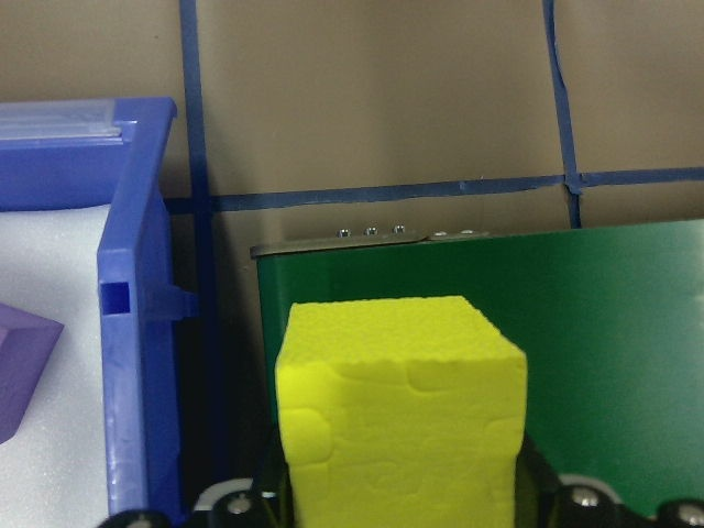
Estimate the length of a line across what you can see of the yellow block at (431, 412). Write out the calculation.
True size ≈ 6.3 cm
Endpoints: (279, 412), (524, 412)
Size in pixels = 524 - 279 = 245 px
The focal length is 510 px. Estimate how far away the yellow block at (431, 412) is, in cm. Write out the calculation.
Depth = focal length · true size / size in pixels = 510 · 6.3 / 245 = 13.1 cm
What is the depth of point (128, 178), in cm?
20.3
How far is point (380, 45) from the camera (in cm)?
33.1
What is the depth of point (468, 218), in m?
0.330
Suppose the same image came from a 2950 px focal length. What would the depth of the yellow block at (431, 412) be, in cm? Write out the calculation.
Depth = focal length · true size / size in pixels = 2950 · 6.3 / 245 = 75.9 cm
